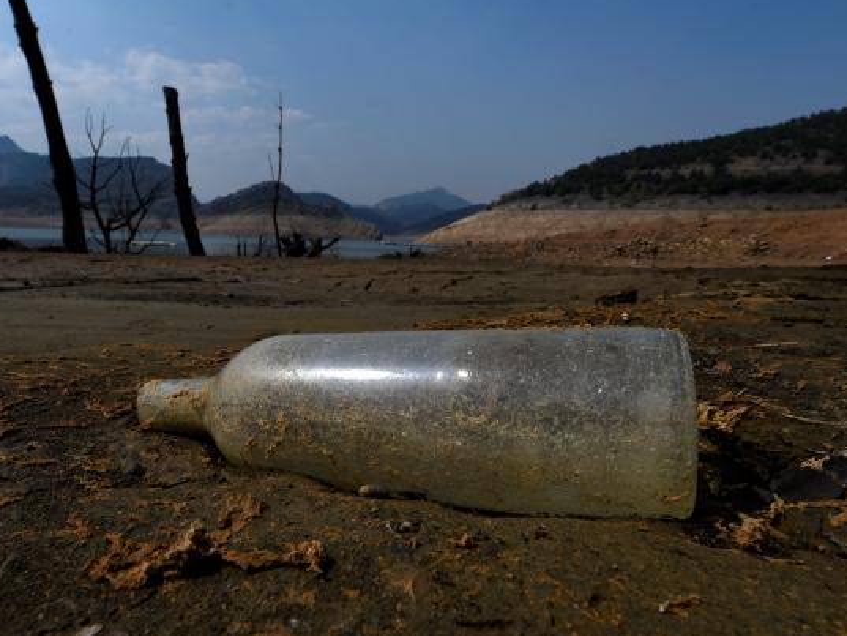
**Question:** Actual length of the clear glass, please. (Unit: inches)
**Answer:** 10.8

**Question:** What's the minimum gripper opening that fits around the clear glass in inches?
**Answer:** 3.4

